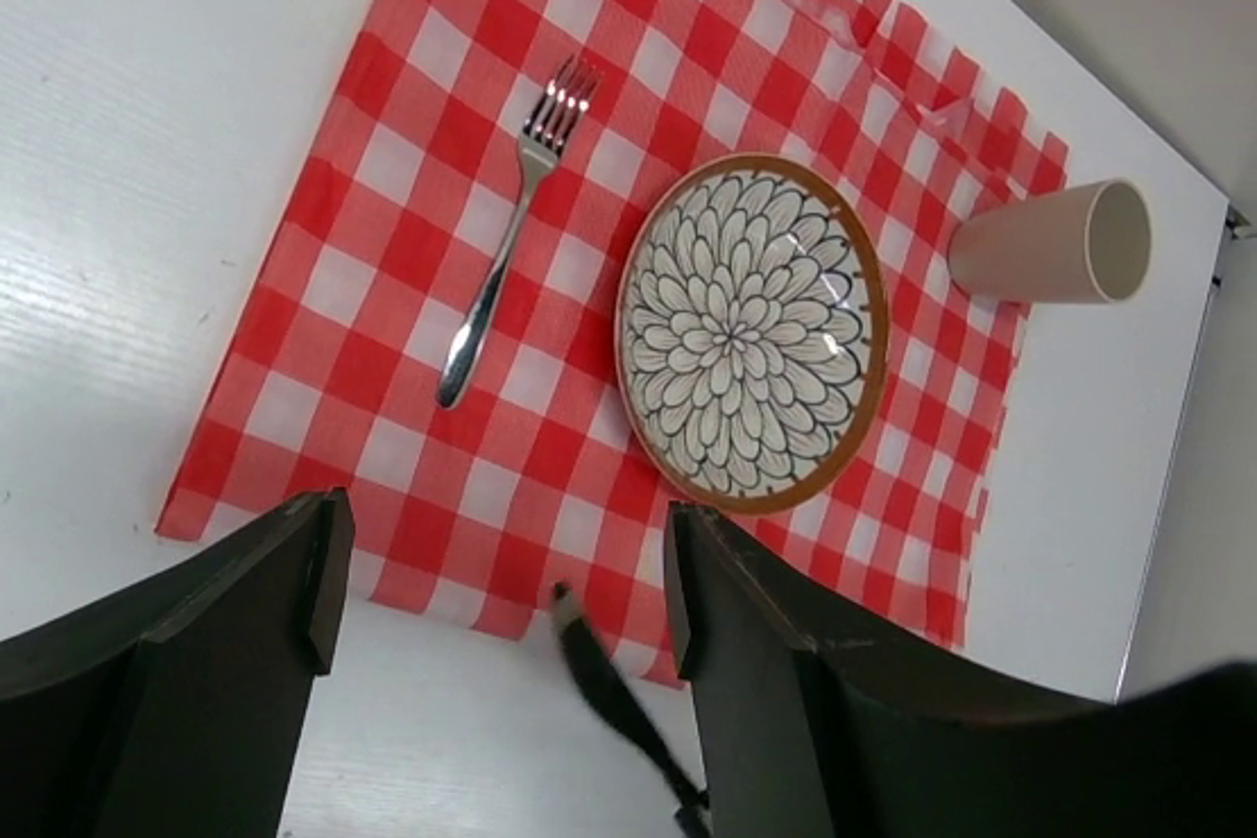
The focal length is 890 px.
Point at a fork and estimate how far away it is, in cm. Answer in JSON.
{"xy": [544, 137], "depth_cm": 46.7}
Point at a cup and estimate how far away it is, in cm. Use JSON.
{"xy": [1072, 245], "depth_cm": 55.1}
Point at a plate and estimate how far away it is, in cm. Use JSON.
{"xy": [750, 297], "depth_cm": 53.6}
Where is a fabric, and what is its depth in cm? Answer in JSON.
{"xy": [741, 30], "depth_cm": 52.1}
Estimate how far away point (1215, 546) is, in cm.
80.5
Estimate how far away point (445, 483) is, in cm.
45.2
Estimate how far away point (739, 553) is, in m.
0.117
